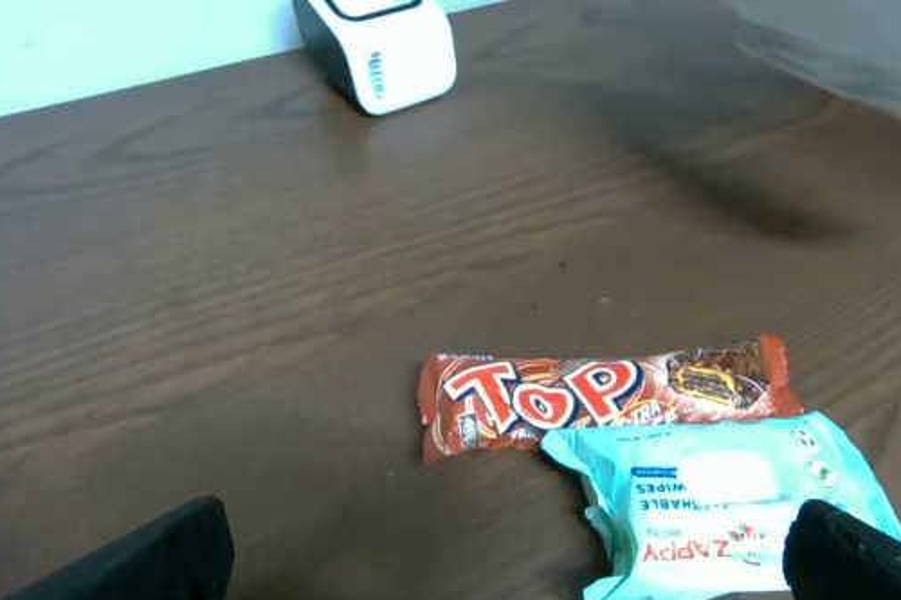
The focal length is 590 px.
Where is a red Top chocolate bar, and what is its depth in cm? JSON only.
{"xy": [491, 399], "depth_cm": 25.7}
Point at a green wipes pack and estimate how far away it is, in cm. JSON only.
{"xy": [700, 489], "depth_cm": 21.0}
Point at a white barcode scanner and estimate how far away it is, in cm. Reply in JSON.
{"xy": [379, 42], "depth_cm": 41.2}
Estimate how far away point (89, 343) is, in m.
0.292
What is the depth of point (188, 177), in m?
0.388
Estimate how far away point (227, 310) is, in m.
0.309
